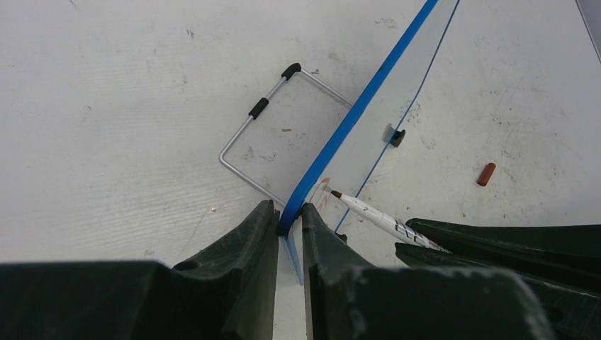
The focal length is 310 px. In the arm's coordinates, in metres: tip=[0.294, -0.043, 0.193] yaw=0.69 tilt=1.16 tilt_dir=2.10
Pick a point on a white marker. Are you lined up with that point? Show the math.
White marker: at (383, 219)
Where the gripper would land if lowered straight down: (288, 208)
Gap right in the image ≈ 0.068 m
Gap up in the image ≈ -0.001 m
Image right, in the arm's axes = (cos(yaw), sin(yaw)) = (cos(0.69), sin(0.69)) = (0.771, 0.637)
Image up, in the arm's axes = (-sin(yaw), cos(yaw)) = (-0.637, 0.771)
Move = gap right · image right + gap up · image up = 0.068 · (0.771, 0.637) + (-0.001) · (-0.637, 0.771) = (0.053, 0.043) m
Goal = tip + move = (0.294, -0.043) + (0.053, 0.043) = (0.347, 0.000) m
Length of the move = √(0.053² + 0.043²) = 0.068 m
Lined up (within 0.02 m)? 0.068 ≥ 0.02, so no
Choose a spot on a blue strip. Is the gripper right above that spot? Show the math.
Blue strip: at (319, 163)
Where the gripper would land if lowered straight down: (288, 208)
Gap right in the image ≈ 0.008 m
Gap up in the image ≈ 0.018 m
Image right, in the arm's axes = (cos(yaw), sin(yaw)) = (cos(0.69), sin(0.69)) = (0.771, 0.637)
Image up, in the arm's axes = (-sin(yaw), cos(yaw)) = (-0.637, 0.771)
Move = gap right · image right + gap up · image up = 0.008 · (0.771, 0.637) + 0.018 · (-0.637, 0.771) = (-0.005, 0.019) m
Goal = tip + move = (0.294, -0.043) + (-0.005, 0.019) = (0.289, -0.024) m
Length of the move = √((-0.005)² + 0.019²) = 0.01965 m
Lined up (within 0.02 m)? 0.01965 < 0.02, so yes
